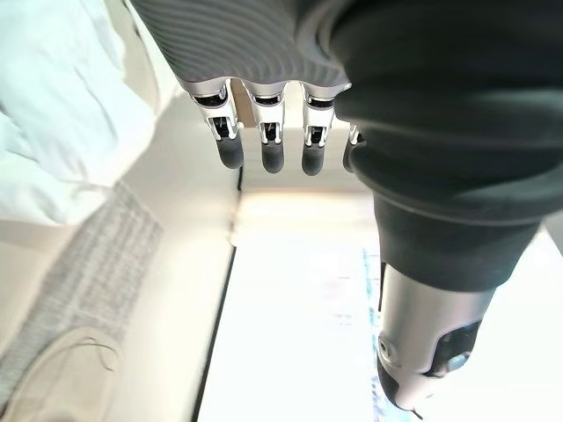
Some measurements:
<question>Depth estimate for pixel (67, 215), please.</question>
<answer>About 347 mm.</answer>
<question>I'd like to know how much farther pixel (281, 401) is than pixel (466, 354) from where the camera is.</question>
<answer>About 1831 mm.</answer>
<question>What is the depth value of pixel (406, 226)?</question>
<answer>About 63 mm.</answer>
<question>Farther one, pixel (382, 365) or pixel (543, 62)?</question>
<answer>Pixel (382, 365).</answer>
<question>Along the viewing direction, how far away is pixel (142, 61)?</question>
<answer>About 540 mm.</answer>
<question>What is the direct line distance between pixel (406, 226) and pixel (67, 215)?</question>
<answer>About 421 mm.</answer>
